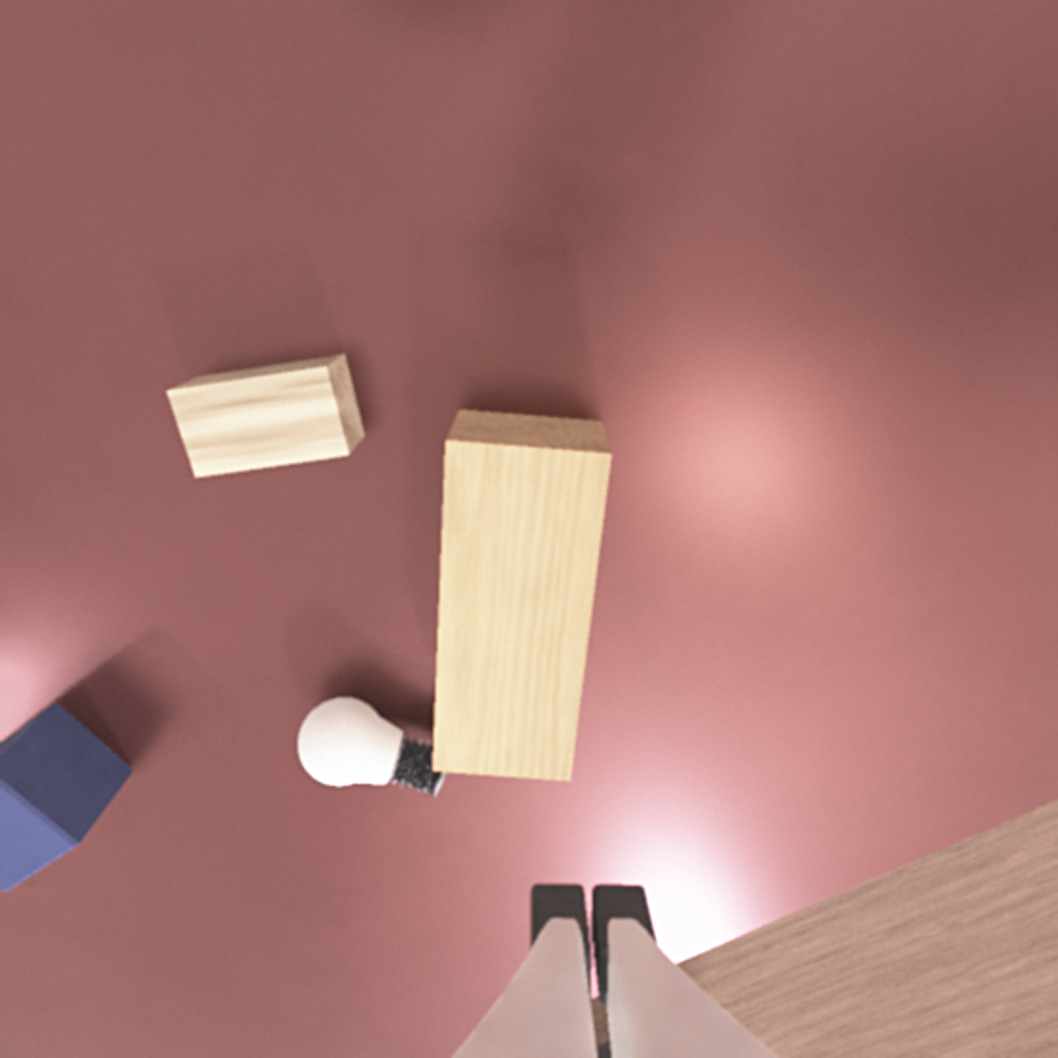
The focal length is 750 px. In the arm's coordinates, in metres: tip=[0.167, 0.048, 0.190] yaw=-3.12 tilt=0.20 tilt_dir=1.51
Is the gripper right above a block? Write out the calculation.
Block: at (516, 590)
Going straight down, the gripper lands at: (568, 616)
Error right in the picture: about -0.014 m
Error up in the picture: about 0.007 m
Picture right, in the arm's axes = (cos(yaw), sin(yaw)) = (cos(-3.12), sin(-3.12)) = (-1.000, -0.022)
Picture up, in the arm's axes = (-sin(yaw), cos(yaw)) = (0.022, -1.000)
Move = error right * picture right + error up * picture up = -0.014 * (-1.000, -0.022) + 0.007 * (0.022, -1.000) = (0.014, -0.007) m
Target = tip + move = (0.167, 0.048) + (0.014, -0.007) = (0.181, 0.041) m
Length of the move = sqrt(0.014^2 + (-0.007)^2) = 0.016 m
Lined up (within 0.02 m)? 0.016 < 0.02, so yes
